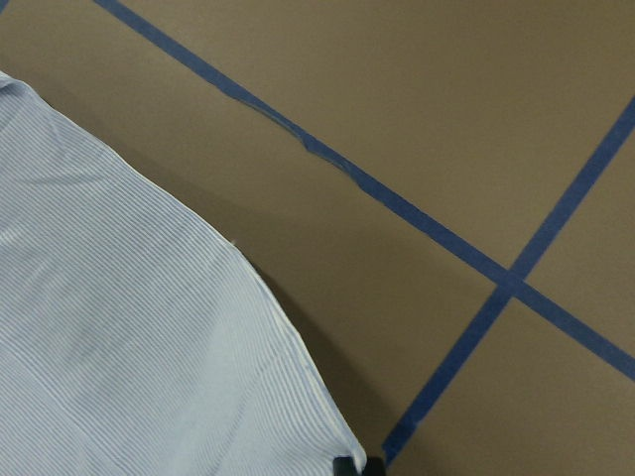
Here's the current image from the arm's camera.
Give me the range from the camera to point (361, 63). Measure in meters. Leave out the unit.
0.284
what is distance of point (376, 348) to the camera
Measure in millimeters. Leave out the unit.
266
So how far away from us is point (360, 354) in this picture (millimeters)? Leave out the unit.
268
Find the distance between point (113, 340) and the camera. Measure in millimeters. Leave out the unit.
290
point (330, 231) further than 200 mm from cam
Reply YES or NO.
YES
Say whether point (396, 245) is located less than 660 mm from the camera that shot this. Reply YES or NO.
YES
